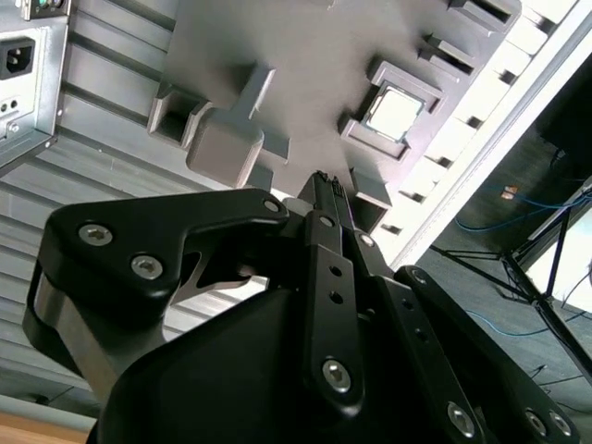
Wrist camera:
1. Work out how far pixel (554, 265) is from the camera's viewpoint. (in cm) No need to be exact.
112 cm
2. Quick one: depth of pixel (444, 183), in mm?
333 mm
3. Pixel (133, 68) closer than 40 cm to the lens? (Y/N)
Y
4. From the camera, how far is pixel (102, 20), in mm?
266 mm
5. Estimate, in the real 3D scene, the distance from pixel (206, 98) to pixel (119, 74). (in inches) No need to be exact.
3 in
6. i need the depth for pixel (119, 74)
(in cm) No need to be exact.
29 cm
